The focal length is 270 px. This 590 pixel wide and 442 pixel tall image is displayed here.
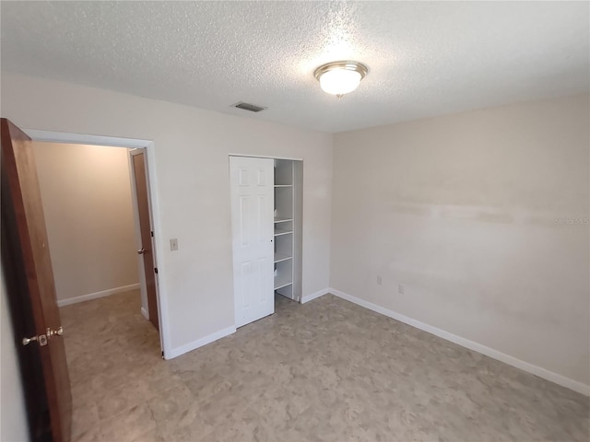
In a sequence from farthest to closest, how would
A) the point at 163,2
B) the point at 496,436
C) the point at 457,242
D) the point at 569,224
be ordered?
the point at 457,242 → the point at 569,224 → the point at 496,436 → the point at 163,2

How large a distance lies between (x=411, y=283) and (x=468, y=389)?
1.19 m

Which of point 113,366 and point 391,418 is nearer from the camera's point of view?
point 391,418

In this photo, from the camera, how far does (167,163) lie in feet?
8.11

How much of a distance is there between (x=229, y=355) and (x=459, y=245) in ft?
8.74

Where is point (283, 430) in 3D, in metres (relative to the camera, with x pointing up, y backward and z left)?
(-1.50, -1.92, 0.08)

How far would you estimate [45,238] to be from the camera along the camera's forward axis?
6.36 ft

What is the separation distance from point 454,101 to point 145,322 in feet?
13.6

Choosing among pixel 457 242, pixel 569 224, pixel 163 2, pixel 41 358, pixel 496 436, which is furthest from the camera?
pixel 457 242

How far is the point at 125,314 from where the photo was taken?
3.59m

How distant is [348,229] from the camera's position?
3877mm

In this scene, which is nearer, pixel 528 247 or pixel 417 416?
pixel 417 416

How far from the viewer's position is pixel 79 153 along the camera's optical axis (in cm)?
377

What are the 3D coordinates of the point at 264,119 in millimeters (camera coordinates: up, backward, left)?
(1152, -3031, 349)

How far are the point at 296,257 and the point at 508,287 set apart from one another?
243cm

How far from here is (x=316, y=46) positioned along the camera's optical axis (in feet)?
4.62

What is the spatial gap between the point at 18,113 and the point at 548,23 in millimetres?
3054

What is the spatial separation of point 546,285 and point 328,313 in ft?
7.42

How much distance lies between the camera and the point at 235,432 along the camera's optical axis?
6.24ft

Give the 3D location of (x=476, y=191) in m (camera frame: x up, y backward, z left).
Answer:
(0.30, -2.67, -1.80)

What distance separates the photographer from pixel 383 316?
354cm

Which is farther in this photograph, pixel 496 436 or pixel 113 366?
pixel 113 366

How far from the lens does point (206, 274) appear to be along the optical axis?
9.40ft
